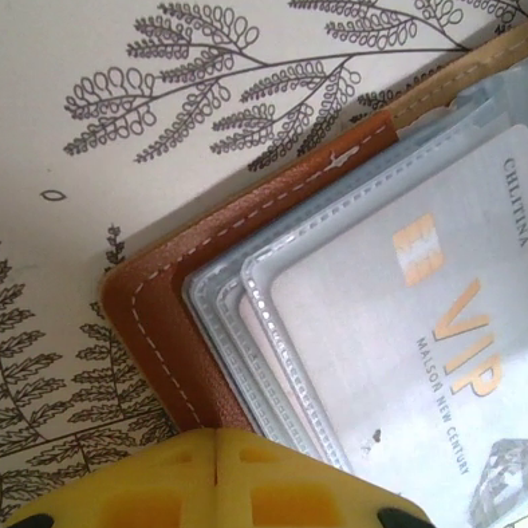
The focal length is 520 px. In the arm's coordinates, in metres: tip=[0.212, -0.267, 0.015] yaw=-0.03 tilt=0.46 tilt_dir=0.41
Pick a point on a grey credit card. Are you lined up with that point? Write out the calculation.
Grey credit card: pixel (441, 342)
Where the gripper would land: (206, 443)
Gap right in the image ≈ 0.042 m
Gap up in the image ≈ 0.017 m
Image right, in the arm's axes = (cos(yaw), sin(yaw)) = (cos(-0.03), sin(-0.03)) = (1.000, -0.030)
Image up, in the arm's axes = (-sin(yaw), cos(yaw)) = (0.030, 1.000)
Move = gap right * image right + gap up * image up = 0.042 * (1.000, -0.030) + 0.017 * (0.030, 1.000) = (0.043, 0.016) m
Goal = tip + move = (0.212, -0.267) + (0.043, 0.016) = (0.255, -0.251) m
Length of the move = sqrt(0.043^2 + 0.016^2) = 0.046 m
Lined up (within 0.02 m)? 0.046 >= 0.02, so no
